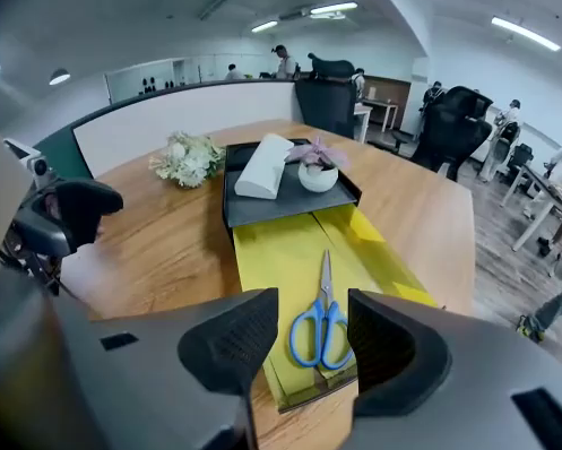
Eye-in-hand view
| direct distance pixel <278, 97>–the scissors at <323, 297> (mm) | 1004 |
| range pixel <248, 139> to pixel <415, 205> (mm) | 604 |
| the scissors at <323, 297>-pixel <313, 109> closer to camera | scissors at <323, 297> |
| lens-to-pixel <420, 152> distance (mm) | 859 |
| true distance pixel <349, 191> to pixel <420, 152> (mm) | 1109 |
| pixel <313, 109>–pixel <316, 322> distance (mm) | 1087 |
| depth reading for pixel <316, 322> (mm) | 177 |
